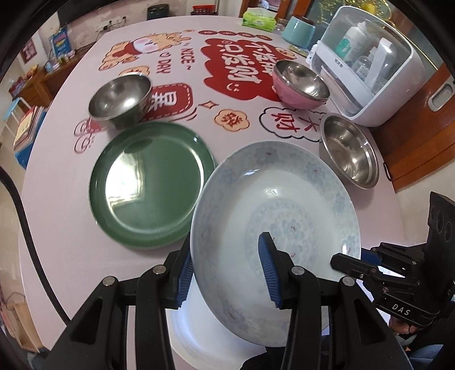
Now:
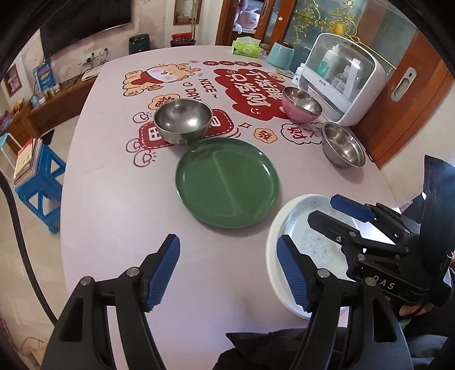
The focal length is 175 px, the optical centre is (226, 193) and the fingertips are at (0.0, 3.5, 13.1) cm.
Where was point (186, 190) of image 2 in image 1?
[98, 187]
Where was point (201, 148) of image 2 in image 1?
[133, 135]
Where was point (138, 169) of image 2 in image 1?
[75, 156]
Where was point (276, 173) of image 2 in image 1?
[212, 179]
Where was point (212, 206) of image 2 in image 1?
[118, 212]
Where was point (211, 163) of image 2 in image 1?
[136, 156]
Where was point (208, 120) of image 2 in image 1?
[141, 100]
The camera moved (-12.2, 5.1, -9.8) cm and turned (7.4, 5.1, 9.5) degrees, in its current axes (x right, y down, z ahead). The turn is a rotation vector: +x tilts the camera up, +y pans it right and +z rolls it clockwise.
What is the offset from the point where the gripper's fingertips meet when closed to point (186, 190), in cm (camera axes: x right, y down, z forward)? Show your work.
Same point in image 1: (98, 187)
Lens distortion: too large to triangulate
Estimated depth: about 27.2 cm
Right of the camera = (x - centre x) * depth / focal length = (186 - 226) * 27.2 / 175 = -6.2 cm
Down from the camera = (y - centre y) * depth / focal length = (190 - 193) * 27.2 / 175 = -0.5 cm
Offset = (right, down, depth) - fingertips = (-6.2, -0.5, 27.2) - (0.0, 3.5, 13.1) = (-6.2, -4.0, 14.1) cm
If I closed now, would that point be between the fingertips? no
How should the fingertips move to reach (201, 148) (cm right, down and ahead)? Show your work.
Same point in image 1: (133, 135)
Lens distortion: too large to triangulate
Estimated depth: about 31.2 cm
Right of the camera: about -4.6 cm
Down from the camera: about -8.2 cm
Offset = (right, down, depth) - fingertips = (-4.6, -8.2, 31.2) - (0.0, 3.5, 13.1) = (-4.6, -11.7, 18.1) cm
If I closed now, would that point be between the fingertips? no
